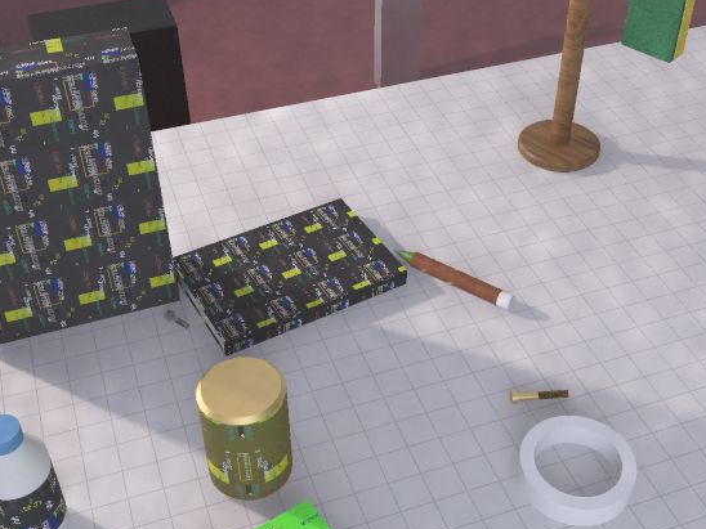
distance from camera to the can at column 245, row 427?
78.5 cm

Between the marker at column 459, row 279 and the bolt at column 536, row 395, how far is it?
16.9 cm

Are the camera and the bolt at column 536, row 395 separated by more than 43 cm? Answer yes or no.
Yes

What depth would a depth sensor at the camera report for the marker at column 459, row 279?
104.1 cm

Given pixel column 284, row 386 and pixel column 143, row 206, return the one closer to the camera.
Pixel column 284, row 386

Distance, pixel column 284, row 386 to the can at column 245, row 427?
4.8 cm

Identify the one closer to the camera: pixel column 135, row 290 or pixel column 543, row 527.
Pixel column 543, row 527

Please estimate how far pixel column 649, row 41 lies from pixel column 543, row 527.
55.1 cm

